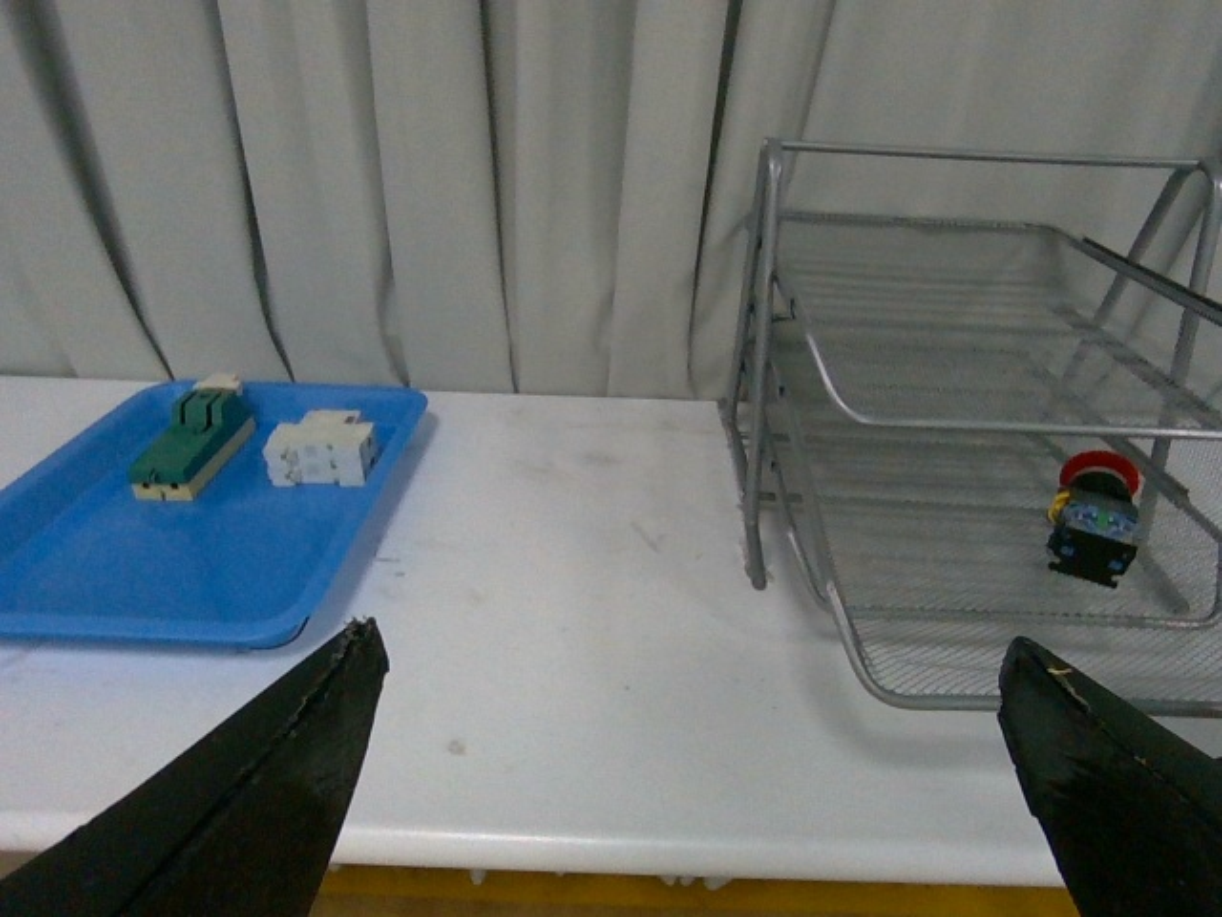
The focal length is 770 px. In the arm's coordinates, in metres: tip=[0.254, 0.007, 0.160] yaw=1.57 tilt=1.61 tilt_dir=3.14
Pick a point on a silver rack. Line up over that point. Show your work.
Silver rack: at (764, 363)
Spot straight below the gripper: below the picture
Gap right in the picture ≈ 0.101 m
Gap up in the picture ≈ 0.406 m
Picture right, in the arm's axes = (cos(yaw), sin(yaw)) = (cos(1.57), sin(1.57)) = (0.001, 1.000)
Picture up, in the arm's axes = (-sin(yaw), cos(yaw)) = (-1.000, 0.001)
Move = gap right × picture right + gap up × picture up = 0.101 × (0.001, 1.000) + 0.406 × (-1.000, 0.001) = (-0.406, 0.101) m
Goal = tip + move = (0.254, 0.007) + (-0.406, 0.101) = (-0.152, 0.108) m
Distance to move = √((-0.406)² + 0.101²) = 0.418 m
Lined up before the move (within 0.02 m)? 0.418 ≥ 0.02, so no
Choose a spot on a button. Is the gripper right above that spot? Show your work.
Button: at (1096, 518)
Spot straight below the gripper: below the picture
Gap right in the picture ≈ 0.247 m
Gap up in the picture ≈ 0.251 m
Picture right, in the arm's axes = (cos(yaw), sin(yaw)) = (cos(1.57), sin(1.57)) = (0.001, 1.000)
Picture up, in the arm's axes = (-sin(yaw), cos(yaw)) = (-1.000, 0.001)
Move = gap right × picture right + gap up × picture up = 0.247 × (0.001, 1.000) + 0.251 × (-1.000, 0.001) = (-0.251, 0.247) m
Goal = tip + move = (0.254, 0.007) + (-0.251, 0.247) = (0.003, 0.254) m
Distance to move = √((-0.251)² + 0.247²) = 0.352 m
Lined up (within 0.02 m)? 0.352 ≥ 0.02, so no
